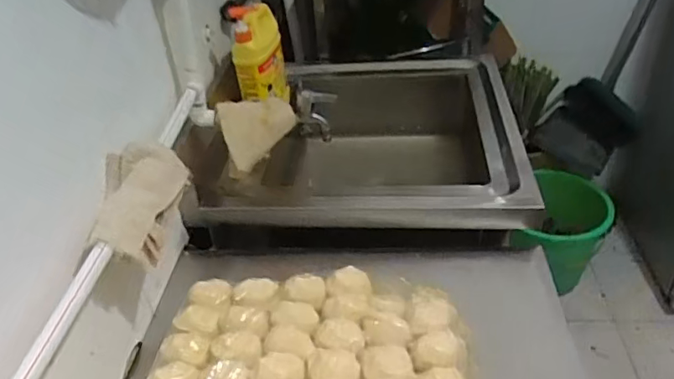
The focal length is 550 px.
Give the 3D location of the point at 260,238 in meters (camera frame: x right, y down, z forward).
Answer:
(-0.146, 0.093, 1.041)

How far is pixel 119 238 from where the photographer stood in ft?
1.98

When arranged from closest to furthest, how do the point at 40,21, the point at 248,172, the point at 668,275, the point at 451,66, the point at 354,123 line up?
the point at 40,21
the point at 248,172
the point at 451,66
the point at 354,123
the point at 668,275

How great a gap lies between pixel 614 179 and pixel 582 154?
15.2cm

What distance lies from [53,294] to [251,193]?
0.35 meters

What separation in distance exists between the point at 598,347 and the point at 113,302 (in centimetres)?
140.7

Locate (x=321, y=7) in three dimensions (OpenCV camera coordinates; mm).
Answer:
(-42, -486, 1470)

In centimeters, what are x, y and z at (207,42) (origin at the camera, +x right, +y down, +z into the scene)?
(-25.7, -29.1, 108.6)

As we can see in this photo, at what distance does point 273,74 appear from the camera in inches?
42.89

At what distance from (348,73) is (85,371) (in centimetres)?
90.7

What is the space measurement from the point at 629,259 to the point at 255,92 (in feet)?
4.68

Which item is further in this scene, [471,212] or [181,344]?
[471,212]

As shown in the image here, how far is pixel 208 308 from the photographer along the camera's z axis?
72.9cm

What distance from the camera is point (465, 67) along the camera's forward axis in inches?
49.13

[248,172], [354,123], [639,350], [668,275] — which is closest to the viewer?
[248,172]

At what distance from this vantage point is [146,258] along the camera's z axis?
0.64 metres

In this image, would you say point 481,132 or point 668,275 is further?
point 668,275

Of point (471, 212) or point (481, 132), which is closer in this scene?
point (471, 212)

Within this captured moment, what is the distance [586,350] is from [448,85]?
0.91 meters

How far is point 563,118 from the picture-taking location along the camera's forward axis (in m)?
1.59

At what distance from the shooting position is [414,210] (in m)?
0.89

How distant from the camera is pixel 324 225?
3.125 ft

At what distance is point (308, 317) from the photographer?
70.3cm
